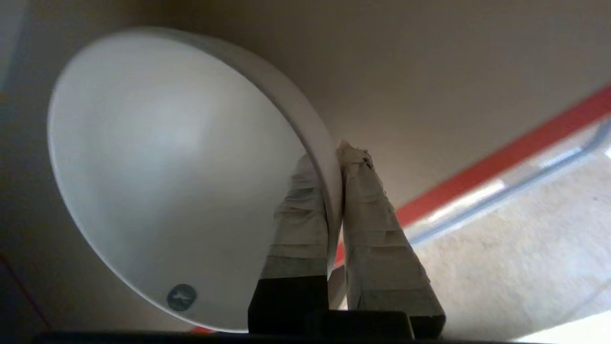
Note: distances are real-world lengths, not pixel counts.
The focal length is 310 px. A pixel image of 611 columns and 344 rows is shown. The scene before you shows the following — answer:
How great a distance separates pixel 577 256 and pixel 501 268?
0.12 metres

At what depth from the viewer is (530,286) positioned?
0.57 m

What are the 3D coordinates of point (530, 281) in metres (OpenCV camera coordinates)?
(0.414, 0.200, 0.566)

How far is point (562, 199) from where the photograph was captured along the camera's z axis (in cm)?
51.2

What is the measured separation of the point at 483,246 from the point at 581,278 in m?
0.16

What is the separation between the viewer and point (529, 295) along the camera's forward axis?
57.4 cm

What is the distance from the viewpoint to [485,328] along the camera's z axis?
0.62 metres

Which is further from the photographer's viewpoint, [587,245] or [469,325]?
[469,325]

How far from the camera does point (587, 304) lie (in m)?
0.54

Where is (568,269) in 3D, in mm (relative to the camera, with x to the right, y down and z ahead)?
(459, 168, 535)

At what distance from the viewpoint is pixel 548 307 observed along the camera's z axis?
1.853 feet

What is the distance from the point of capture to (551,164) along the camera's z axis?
0.27m

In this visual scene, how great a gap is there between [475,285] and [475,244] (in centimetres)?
9.1

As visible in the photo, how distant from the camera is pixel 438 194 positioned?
0.13 metres

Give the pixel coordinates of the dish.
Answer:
(177, 171)
